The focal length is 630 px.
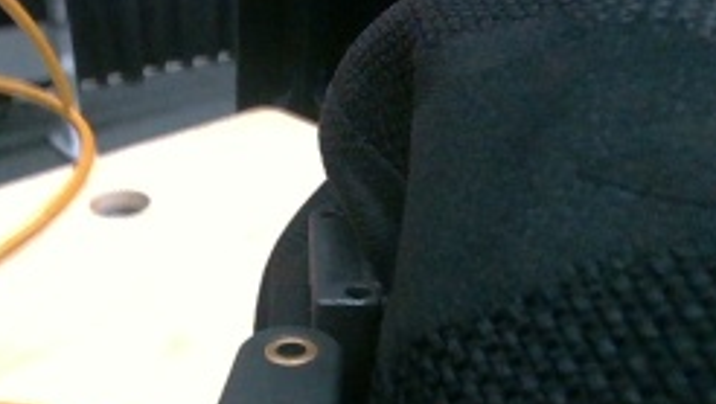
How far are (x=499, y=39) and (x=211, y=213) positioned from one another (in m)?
0.445

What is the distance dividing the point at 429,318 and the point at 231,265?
39.2 centimetres

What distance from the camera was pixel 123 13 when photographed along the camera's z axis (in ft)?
7.248

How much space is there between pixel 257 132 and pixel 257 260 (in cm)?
23.3

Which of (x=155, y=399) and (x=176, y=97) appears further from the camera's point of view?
(x=176, y=97)

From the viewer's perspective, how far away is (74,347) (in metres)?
0.357

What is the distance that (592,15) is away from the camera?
0.252 ft

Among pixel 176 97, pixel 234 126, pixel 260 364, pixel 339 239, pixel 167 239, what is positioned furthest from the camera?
pixel 176 97

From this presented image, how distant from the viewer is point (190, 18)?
95.16 inches

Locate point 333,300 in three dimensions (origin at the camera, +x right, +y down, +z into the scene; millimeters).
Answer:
(-4, 14, 87)

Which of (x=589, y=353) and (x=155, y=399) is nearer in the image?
(x=589, y=353)

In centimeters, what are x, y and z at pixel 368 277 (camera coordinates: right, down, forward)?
(0.1, 1.1, 9.4)

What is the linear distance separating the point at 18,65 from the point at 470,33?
6.032 ft

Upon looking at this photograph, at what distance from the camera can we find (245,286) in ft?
1.401

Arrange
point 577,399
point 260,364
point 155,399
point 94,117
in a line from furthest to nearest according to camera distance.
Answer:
point 94,117
point 155,399
point 260,364
point 577,399

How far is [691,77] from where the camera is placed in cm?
6.8

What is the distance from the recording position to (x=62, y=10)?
1625 millimetres

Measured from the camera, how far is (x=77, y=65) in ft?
7.135

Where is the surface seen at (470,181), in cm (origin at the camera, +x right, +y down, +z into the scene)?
(1.2, -0.2, 7.3)

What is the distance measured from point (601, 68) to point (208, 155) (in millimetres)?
549

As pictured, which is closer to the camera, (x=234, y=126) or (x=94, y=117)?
(x=234, y=126)

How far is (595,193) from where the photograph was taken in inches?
2.59

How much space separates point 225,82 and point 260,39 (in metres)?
0.957
